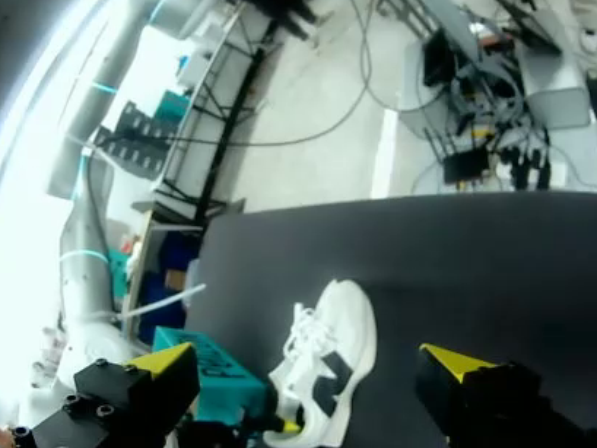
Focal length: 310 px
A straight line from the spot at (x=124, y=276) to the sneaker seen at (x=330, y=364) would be 8.9 feet long.
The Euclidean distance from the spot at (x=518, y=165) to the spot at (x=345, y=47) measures 6.5 feet.
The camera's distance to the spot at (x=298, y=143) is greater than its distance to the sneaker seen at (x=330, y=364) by 6.4 feet.
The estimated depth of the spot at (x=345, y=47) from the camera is 7.6 feet.
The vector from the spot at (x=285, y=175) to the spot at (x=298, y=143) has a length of 0.9 feet.
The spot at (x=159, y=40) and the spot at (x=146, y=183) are 5.4 feet apart.
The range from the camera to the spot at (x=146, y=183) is 9.7 feet.
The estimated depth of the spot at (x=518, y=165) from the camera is 2.8 feet.
